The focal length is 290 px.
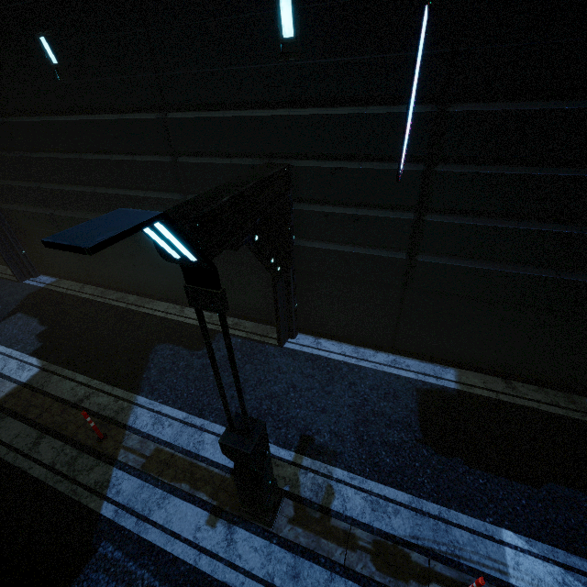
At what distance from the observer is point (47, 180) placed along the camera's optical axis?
9.49 metres

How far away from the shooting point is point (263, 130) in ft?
20.3

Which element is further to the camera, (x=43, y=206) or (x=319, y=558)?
(x=43, y=206)

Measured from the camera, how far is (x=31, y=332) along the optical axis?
32.0 feet

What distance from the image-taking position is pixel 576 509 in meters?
5.14

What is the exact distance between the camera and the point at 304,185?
21.4 feet

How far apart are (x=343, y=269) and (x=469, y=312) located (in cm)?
313

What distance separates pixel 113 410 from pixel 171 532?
3.35 m

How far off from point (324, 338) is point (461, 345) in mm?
3659

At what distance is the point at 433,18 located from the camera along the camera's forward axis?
4.56m

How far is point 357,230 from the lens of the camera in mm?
6648

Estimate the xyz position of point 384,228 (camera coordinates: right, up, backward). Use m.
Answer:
(1.99, 1.41, -6.40)

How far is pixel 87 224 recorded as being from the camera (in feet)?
5.50

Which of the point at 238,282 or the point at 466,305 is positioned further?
the point at 238,282

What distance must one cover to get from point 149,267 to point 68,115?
4774mm

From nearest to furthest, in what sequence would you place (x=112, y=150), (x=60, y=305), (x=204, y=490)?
(x=204, y=490) → (x=112, y=150) → (x=60, y=305)

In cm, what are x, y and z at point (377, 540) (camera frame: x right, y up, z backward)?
(140, -411, -488)

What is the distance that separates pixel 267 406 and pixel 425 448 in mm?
3539

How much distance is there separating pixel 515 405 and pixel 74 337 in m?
12.6

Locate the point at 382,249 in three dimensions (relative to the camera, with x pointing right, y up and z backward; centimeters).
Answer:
(205, 101, -680)

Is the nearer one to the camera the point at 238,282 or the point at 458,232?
the point at 458,232

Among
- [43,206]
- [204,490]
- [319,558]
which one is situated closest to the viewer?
[319,558]

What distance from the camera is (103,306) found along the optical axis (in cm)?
1079
